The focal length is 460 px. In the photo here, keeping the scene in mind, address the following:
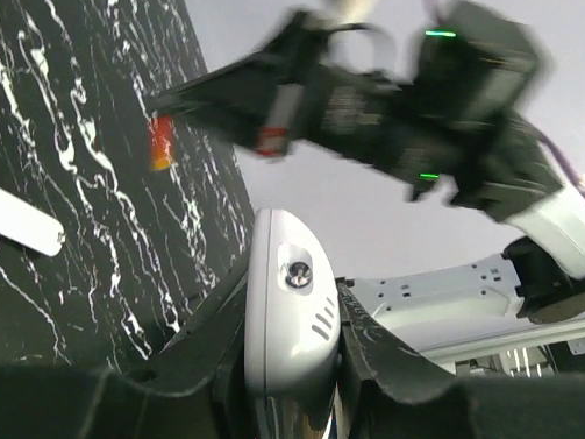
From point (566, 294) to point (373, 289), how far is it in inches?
8.18

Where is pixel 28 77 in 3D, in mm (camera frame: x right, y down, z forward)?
(-190, -102, 330)

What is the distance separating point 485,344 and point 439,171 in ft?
2.16

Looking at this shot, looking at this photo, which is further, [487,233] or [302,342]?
[487,233]

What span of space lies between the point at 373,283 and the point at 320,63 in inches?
12.59

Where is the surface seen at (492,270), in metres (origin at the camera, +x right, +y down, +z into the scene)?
(0.232, 0.060, 0.517)

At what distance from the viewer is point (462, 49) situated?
263 mm

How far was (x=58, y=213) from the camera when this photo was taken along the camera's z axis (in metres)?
0.32

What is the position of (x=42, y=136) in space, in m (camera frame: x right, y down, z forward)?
(-0.179, -0.059, 0.328)

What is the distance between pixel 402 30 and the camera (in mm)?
757

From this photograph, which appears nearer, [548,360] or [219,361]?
[219,361]

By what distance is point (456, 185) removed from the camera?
34.2 centimetres

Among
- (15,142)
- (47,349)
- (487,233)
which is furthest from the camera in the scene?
(487,233)

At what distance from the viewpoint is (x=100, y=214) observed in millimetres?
369

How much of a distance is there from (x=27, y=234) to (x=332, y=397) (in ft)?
0.84

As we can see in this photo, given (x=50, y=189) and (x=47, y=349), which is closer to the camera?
(x=47, y=349)

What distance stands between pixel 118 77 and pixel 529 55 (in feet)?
1.21

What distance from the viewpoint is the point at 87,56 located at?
414mm

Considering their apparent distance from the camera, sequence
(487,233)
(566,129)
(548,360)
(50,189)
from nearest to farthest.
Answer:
(50,189) < (566,129) < (487,233) < (548,360)

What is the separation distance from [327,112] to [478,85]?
9.5cm

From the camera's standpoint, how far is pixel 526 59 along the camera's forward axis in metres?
0.26

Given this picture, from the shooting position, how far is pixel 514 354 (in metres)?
0.94

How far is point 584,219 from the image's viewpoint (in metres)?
0.40
